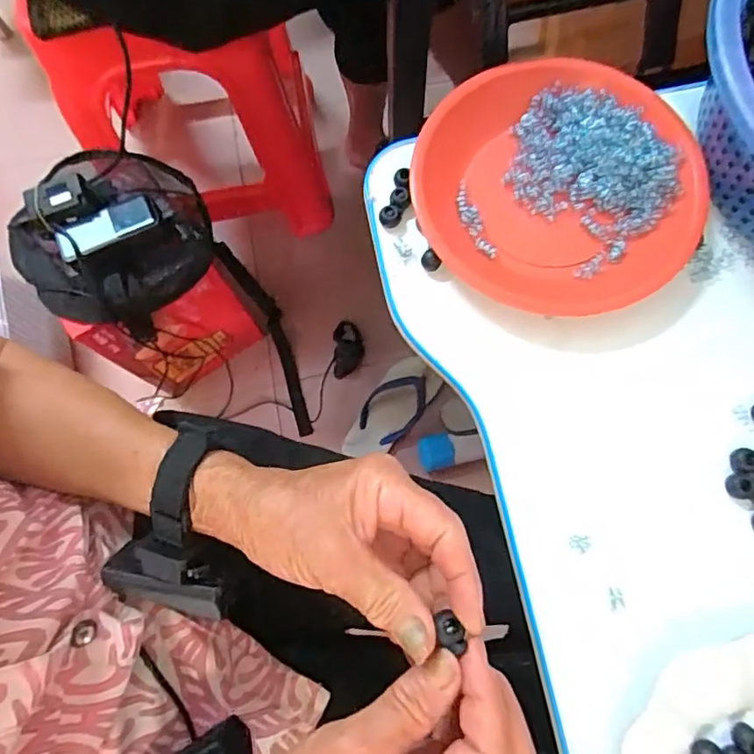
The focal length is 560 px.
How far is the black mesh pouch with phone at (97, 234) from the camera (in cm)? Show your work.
Opposite edges: (9, 245), (213, 245)
Real size across the line of sight ≈ 26.8 cm
Size in pixels = 213 - 9 = 204 px
Distance = focal length × real size / size in pixels = 560 × 26.8 / 204 = 73.6 cm
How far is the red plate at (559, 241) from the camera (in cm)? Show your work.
Opposite edges: (410, 187), (708, 187)
Real size across the line of sight ≈ 21.0 cm
Size in pixels = 708 - 410 = 298 px
Distance = focal length × real size / size in pixels = 560 × 21.0 / 298 = 39.5 cm
